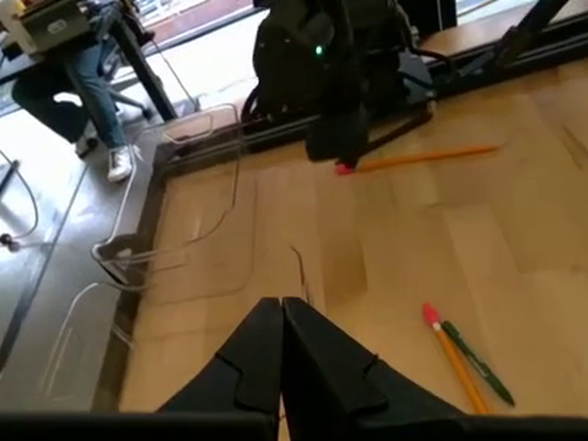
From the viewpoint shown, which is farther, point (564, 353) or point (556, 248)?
point (556, 248)

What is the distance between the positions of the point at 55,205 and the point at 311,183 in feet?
8.045

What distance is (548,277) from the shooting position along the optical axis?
0.456 meters

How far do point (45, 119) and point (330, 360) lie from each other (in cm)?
319.1

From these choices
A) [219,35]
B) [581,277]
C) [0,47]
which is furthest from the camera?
[219,35]

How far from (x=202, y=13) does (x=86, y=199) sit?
1.587 metres

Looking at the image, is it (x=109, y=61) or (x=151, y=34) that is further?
(x=109, y=61)

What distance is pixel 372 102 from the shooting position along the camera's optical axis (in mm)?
674

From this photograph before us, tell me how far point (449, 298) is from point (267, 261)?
0.211 metres

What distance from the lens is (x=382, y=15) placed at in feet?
1.874

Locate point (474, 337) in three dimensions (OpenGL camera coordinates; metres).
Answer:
(0.160, -0.105, -0.437)

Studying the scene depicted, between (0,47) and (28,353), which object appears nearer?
(28,353)

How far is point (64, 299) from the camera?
204.4cm

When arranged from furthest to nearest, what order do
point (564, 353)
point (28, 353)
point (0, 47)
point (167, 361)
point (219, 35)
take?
point (219, 35), point (0, 47), point (28, 353), point (167, 361), point (564, 353)

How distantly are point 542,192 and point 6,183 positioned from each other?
3.339 m

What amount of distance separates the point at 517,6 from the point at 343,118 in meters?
0.444

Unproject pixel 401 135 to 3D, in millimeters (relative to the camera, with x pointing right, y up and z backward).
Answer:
(141, 113, -656)

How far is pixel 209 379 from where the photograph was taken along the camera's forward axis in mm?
64

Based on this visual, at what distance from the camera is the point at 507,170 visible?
1.833 feet

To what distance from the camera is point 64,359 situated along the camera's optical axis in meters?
0.522

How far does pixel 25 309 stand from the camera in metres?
2.070

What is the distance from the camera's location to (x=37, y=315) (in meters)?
2.023

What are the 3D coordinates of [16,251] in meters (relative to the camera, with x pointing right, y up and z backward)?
(-1.529, -0.170, -2.425)
